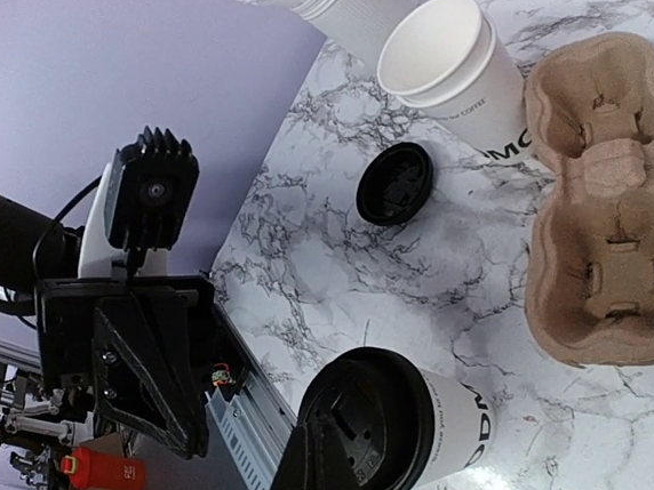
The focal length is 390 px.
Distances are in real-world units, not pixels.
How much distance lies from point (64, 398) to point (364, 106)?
1.258 metres

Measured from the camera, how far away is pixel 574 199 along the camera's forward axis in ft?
0.663

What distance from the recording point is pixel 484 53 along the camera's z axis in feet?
0.676

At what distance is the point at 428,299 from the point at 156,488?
0.649 metres

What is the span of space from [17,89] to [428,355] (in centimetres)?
71.2

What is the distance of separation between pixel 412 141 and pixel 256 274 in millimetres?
293

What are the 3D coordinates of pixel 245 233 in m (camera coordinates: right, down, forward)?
(-0.135, -0.019, 0.643)

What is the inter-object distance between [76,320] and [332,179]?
1.250 feet

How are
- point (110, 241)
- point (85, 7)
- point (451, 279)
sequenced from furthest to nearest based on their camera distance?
1. point (85, 7)
2. point (451, 279)
3. point (110, 241)

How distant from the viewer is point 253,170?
0.730 metres

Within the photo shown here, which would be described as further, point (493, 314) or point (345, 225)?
point (345, 225)

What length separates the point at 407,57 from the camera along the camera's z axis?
262 mm

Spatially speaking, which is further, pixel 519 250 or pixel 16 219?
pixel 519 250

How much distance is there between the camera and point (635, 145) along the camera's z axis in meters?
0.169

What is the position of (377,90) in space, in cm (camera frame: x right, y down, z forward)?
(6.8, -20.1, 48.8)

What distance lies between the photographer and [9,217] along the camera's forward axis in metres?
0.184

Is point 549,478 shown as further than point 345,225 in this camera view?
No

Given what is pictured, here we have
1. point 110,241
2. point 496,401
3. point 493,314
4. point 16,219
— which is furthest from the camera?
point 493,314

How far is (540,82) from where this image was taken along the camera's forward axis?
237mm

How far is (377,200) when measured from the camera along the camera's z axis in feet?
1.319

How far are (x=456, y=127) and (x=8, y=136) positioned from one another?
67.6 cm

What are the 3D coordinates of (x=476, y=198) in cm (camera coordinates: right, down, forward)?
(12.7, -3.9, 31.8)

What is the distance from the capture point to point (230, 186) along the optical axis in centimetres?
71.5
